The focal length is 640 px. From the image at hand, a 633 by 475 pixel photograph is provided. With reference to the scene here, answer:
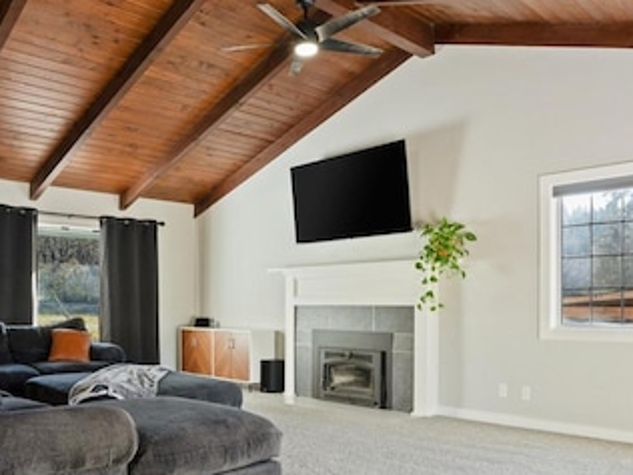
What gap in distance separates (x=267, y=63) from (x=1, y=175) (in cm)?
336

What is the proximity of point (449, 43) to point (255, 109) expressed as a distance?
80.3 inches

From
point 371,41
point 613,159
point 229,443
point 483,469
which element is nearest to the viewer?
point 229,443

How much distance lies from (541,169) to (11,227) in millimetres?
5514

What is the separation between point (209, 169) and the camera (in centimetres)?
805

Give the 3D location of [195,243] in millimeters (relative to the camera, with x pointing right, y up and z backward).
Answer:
(-1716, -94, -8880)

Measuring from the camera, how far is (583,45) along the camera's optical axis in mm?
5411

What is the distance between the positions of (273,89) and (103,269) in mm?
3124

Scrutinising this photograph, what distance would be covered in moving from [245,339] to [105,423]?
18.1ft

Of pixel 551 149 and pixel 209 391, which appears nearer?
pixel 209 391

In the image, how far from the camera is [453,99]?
625cm

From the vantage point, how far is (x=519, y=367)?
5570mm

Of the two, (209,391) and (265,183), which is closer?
(209,391)

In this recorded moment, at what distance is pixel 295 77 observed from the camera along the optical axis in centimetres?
661

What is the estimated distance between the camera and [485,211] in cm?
592

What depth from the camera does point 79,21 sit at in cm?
512

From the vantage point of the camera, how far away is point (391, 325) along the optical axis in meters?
6.32

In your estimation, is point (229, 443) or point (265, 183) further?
point (265, 183)

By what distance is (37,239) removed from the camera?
7419 millimetres

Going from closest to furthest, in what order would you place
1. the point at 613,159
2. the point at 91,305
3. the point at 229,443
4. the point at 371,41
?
the point at 229,443
the point at 613,159
the point at 371,41
the point at 91,305

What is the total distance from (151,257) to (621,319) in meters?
5.45

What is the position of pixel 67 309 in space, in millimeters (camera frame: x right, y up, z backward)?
(-3147, -902, -7712)

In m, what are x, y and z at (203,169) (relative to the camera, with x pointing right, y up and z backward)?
(-1.43, 0.83, -8.01)
